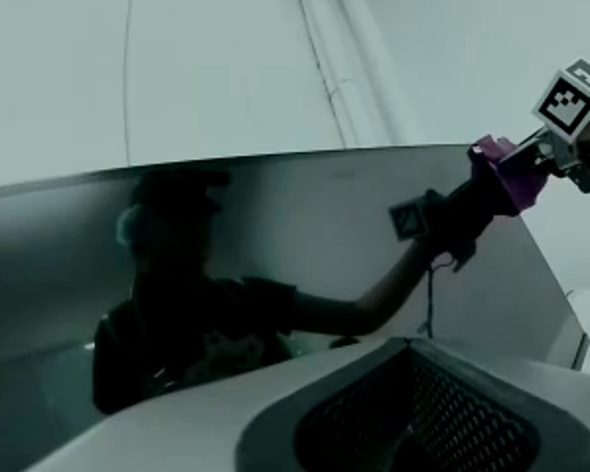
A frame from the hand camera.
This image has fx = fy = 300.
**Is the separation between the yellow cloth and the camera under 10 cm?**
Not found.

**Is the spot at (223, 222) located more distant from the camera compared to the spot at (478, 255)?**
No.

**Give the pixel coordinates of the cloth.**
(502, 172)

